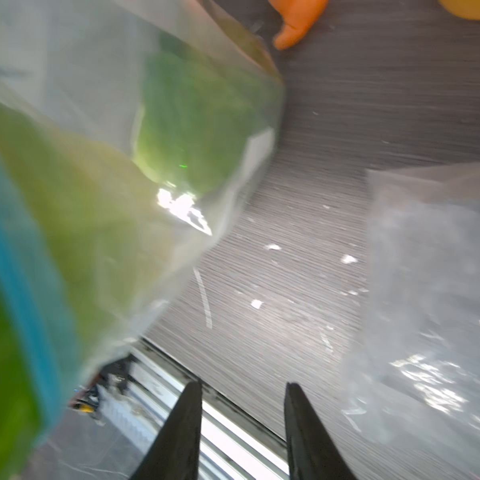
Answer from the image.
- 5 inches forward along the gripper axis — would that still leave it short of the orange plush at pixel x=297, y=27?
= Yes
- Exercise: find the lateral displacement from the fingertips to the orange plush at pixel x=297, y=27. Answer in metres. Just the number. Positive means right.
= 0.040
